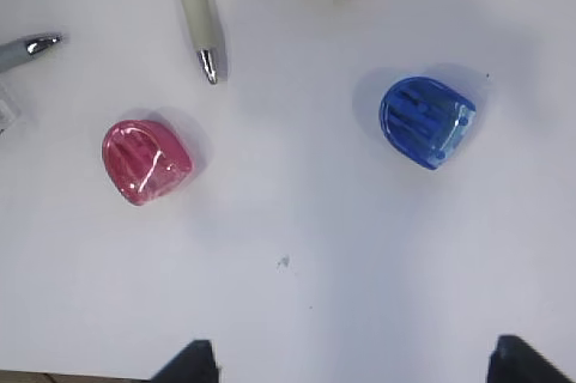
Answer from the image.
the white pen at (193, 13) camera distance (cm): 28.3
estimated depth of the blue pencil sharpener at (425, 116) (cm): 26.7
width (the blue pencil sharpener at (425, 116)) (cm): 4.0
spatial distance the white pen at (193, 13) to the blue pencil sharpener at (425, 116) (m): 0.122
